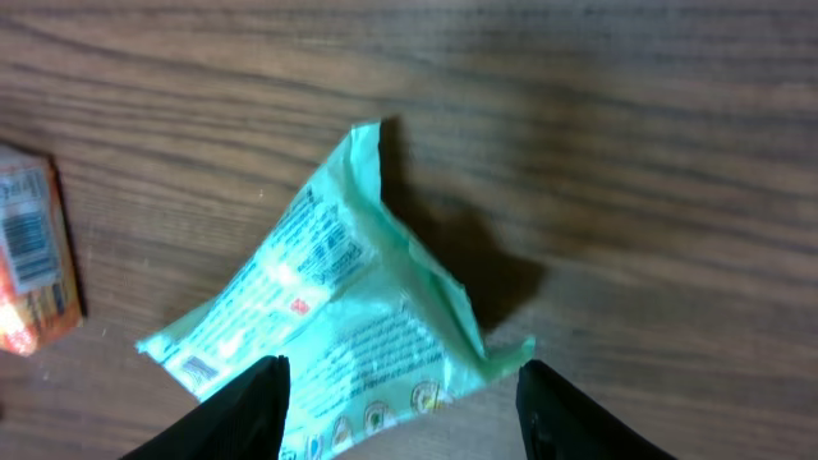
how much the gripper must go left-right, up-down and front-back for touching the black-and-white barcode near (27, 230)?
You'd move 13.6 centimetres left, 0.9 centimetres up and 6.1 centimetres forward.

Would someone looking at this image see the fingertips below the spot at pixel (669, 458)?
No.

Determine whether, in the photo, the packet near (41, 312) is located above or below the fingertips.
In the photo, the packet near (41, 312) is above the fingertips.

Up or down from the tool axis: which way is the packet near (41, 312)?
In the gripper's frame, pointing straight at the packet near (41, 312) requires the gripper to move down.

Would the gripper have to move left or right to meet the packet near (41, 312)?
Left, as far as I can tell.

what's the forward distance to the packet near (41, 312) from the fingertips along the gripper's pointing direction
5.7 centimetres or so.

